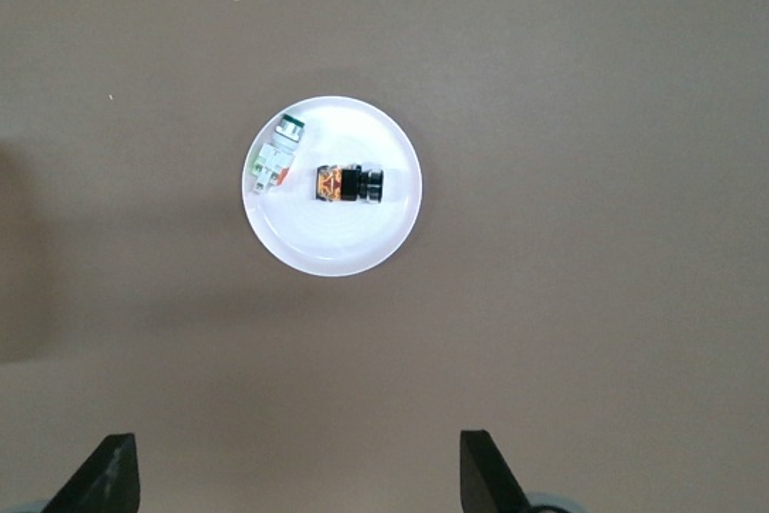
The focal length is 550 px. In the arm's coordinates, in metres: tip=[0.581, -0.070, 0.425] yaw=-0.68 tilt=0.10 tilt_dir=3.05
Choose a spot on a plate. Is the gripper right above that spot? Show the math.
Plate: pixel (320, 237)
Going straight down, the gripper lands at: (354, 230)
Gap right in the image ≈ -0.036 m
Gap up in the image ≈ -0.007 m
Image right, in the arm's axes = (cos(yaw), sin(yaw)) = (cos(-0.68), sin(-0.68)) = (0.778, -0.629)
Image up, in the arm's axes = (-sin(yaw), cos(yaw)) = (0.629, 0.778)
Move = gap right × image right + gap up × image up = -0.036 × (0.778, -0.629) + (-0.007) × (0.629, 0.778) = (-0.032, 0.017) m
Goal = tip + move = (0.581, -0.070) + (-0.032, 0.017) = (0.549, -0.053) m
Length of the move = √((-0.032)² + 0.017²) = 0.036 m
Lined up (within 0.02 m)? 0.036 ≥ 0.02, so no
